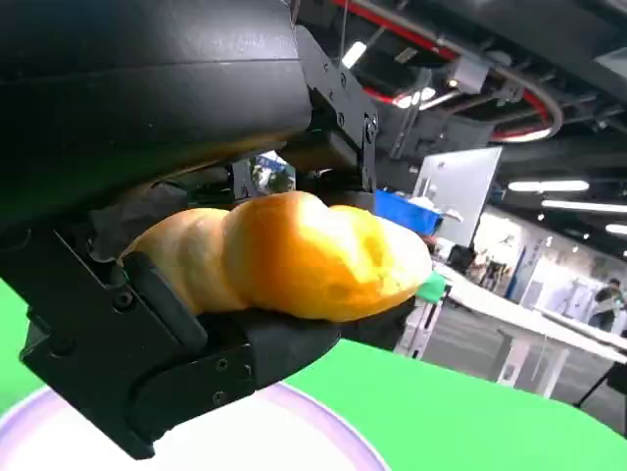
### what depth is the surface at 443,286 at
(Unit: millimetres)
1026 mm

### So how far is the surface at 399,218 from the surface at 55,441? (Unit: millimetres)
995 mm

### Identify the one closer to the camera: the surface at 308,388 or the surface at 78,425.
the surface at 78,425

